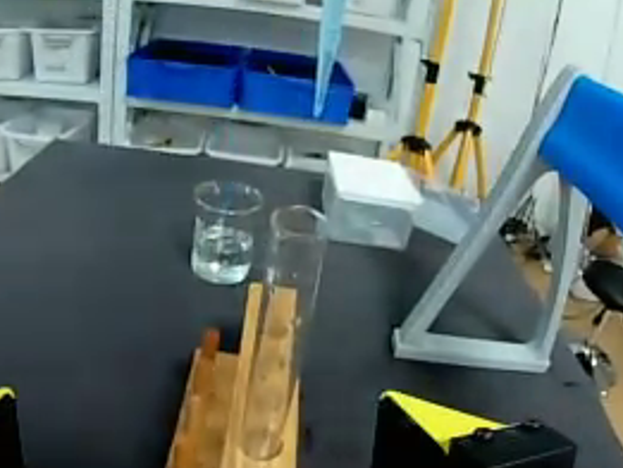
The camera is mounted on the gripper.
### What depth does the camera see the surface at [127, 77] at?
1.70 meters

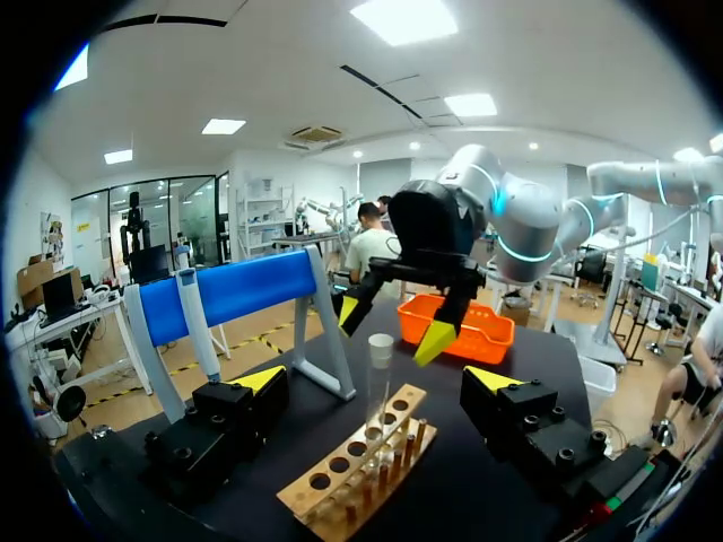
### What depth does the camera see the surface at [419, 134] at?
3.56 meters

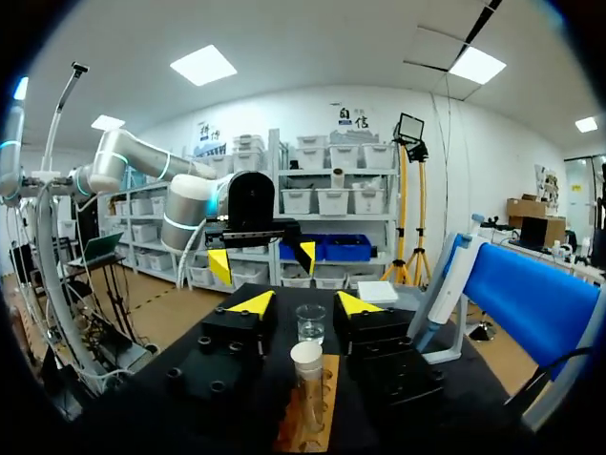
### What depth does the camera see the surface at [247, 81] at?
1.98 meters

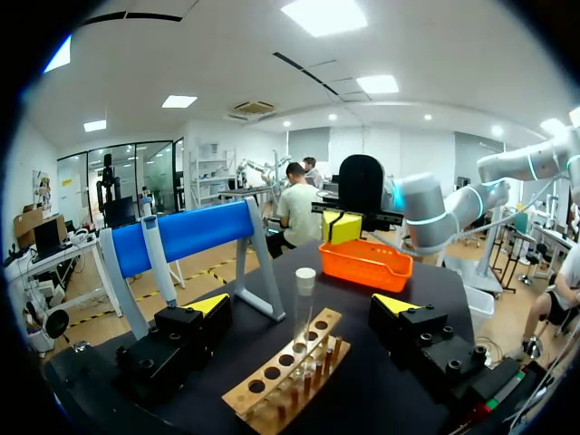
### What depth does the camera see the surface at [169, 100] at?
2.30 meters

